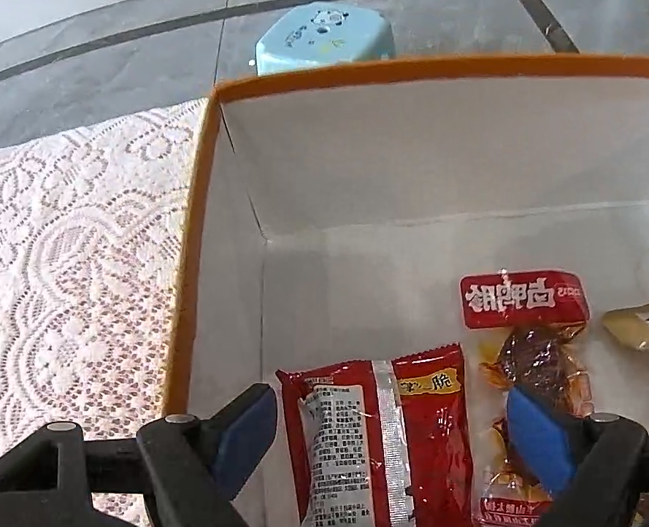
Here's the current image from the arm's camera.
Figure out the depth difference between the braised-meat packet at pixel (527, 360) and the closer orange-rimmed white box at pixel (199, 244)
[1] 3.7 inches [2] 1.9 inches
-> [2] 1.9 inches
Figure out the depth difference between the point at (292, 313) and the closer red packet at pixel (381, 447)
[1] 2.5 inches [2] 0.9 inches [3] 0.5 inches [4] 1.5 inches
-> [1] 2.5 inches
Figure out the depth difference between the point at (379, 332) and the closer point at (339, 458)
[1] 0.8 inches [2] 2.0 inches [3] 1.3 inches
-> [2] 2.0 inches
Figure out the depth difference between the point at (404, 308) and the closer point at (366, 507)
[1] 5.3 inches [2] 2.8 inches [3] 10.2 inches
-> [2] 2.8 inches
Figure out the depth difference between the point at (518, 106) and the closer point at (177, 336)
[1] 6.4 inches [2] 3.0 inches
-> [2] 3.0 inches
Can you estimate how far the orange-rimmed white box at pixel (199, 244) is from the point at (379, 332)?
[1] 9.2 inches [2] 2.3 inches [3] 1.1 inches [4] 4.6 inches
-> [4] 4.6 inches
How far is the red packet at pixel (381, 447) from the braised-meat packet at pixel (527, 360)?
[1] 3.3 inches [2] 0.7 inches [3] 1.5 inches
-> [1] 3.3 inches
